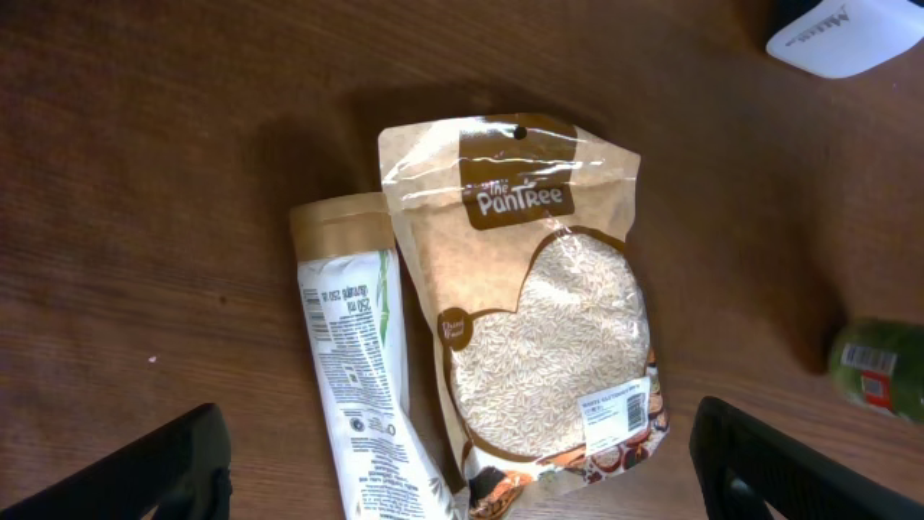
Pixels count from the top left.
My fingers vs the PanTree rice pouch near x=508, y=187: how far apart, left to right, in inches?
1.1 in right
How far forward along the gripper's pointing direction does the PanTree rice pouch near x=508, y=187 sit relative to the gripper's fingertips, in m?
0.194 m
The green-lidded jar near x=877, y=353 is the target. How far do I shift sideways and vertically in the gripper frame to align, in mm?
284 mm right / 124 mm down
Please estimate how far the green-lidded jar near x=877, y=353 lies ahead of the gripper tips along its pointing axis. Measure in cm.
18.8 cm
